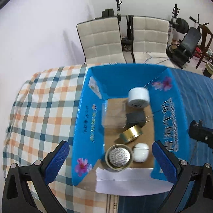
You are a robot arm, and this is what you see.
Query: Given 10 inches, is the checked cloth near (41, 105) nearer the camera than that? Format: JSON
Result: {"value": false}
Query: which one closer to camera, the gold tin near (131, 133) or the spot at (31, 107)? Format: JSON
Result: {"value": "gold tin near (131, 133)"}
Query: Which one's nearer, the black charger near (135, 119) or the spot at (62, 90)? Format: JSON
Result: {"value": "black charger near (135, 119)"}
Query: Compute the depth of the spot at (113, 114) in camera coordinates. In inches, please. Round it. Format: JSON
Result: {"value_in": 13}
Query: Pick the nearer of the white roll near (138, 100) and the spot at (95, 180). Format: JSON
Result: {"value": "spot at (95, 180)"}
